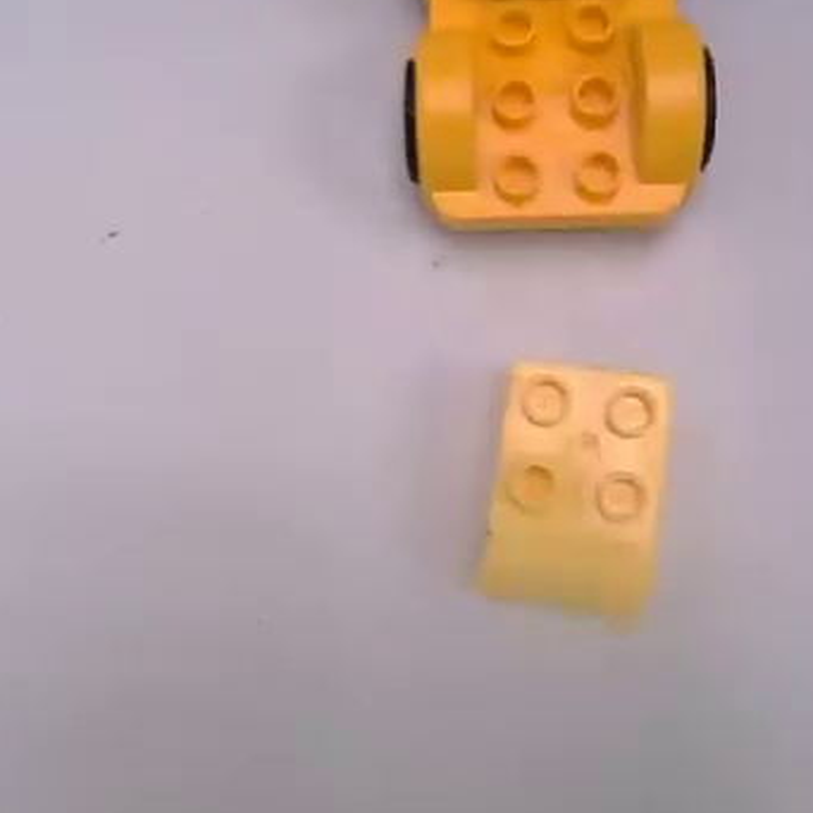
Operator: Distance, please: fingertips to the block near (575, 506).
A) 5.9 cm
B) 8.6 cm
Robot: B)
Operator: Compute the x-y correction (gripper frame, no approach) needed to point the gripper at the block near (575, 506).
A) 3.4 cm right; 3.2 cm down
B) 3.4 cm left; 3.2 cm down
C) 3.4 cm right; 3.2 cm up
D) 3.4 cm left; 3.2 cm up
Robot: A)
